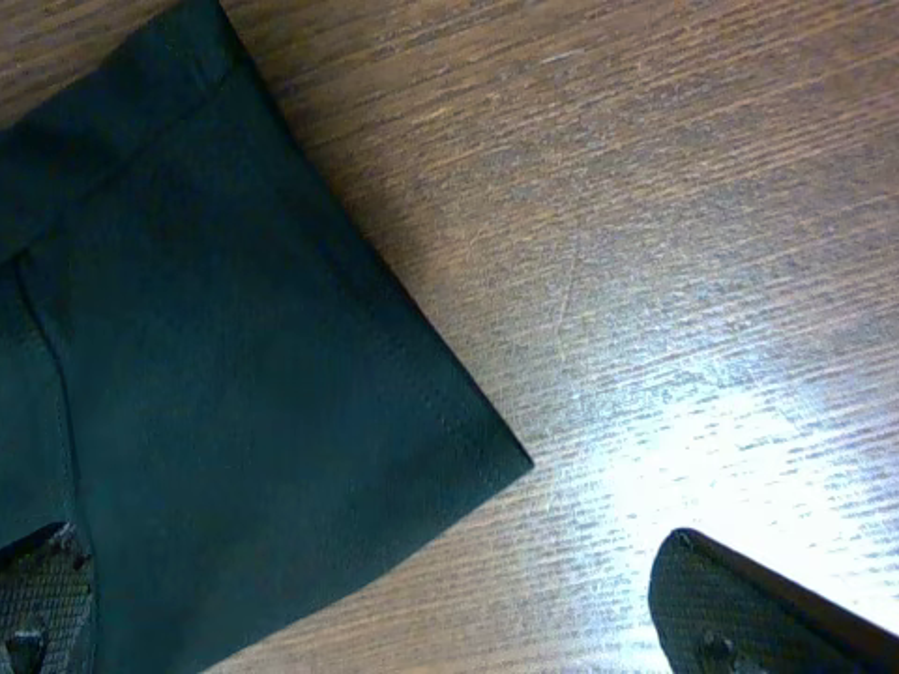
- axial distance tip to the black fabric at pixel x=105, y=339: 6.3 cm
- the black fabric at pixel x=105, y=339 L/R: left
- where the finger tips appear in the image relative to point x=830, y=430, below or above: below
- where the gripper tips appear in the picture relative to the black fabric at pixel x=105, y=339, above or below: below
